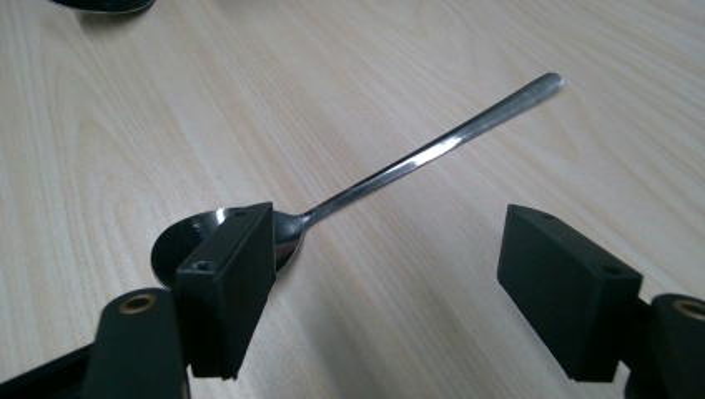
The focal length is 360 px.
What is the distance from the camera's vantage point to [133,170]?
0.515 feet

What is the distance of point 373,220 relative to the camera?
5.60 inches

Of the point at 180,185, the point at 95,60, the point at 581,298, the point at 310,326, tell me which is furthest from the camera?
the point at 95,60

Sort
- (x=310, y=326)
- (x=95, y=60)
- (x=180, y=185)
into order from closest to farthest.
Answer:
(x=310, y=326), (x=180, y=185), (x=95, y=60)

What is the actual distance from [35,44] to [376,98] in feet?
0.622

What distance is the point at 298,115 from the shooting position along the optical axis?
16.7cm

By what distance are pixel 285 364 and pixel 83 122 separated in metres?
0.148

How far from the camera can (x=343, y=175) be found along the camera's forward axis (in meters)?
0.152

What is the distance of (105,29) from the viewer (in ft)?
0.653

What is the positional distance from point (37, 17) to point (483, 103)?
0.251m

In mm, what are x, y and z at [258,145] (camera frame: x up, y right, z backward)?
(24, -41, -160)

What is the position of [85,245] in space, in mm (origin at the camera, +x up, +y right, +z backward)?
(-18, -106, -142)

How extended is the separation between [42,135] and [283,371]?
15.8 centimetres

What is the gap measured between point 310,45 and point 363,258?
0.116 metres

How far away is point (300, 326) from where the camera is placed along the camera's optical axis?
125 mm

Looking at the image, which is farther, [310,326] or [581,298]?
[310,326]

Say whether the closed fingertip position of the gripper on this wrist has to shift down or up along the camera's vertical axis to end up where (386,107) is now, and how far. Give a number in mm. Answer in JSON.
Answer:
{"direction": "up", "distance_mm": 49}

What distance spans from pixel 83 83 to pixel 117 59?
0.021 metres

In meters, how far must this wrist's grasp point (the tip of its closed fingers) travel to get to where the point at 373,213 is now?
0.031

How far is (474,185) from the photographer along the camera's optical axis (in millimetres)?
147

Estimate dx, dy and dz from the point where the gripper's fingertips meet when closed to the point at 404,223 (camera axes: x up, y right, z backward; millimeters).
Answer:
(-3, 12, -29)

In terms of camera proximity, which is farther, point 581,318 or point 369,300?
point 369,300

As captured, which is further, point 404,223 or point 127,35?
point 127,35

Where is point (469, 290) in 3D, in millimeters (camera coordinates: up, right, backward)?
(-32, 42, -128)

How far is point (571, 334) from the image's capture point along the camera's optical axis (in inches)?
2.72

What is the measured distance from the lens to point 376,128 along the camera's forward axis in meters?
0.161

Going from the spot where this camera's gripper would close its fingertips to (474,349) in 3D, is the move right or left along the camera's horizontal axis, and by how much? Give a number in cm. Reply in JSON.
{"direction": "right", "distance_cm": 3.2}
